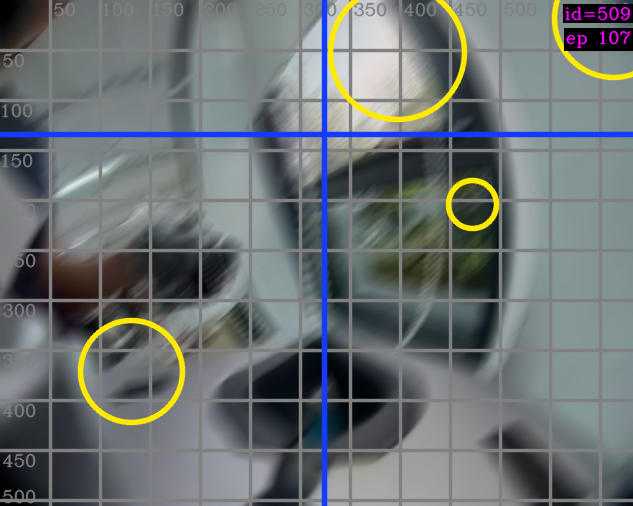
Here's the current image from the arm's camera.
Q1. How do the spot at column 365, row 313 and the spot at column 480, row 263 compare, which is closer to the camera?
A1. the spot at column 480, row 263

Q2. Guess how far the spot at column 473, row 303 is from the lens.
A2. 18.4 in

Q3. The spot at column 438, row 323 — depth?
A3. 22.3 in

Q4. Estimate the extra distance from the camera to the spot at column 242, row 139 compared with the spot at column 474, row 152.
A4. 17.5 in

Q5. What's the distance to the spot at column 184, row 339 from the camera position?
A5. 32.9 in

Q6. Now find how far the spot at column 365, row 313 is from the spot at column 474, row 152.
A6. 30.2 in

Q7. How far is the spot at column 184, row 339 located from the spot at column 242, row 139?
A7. 44.2 in

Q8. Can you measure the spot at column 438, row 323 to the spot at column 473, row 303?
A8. 6.2 in

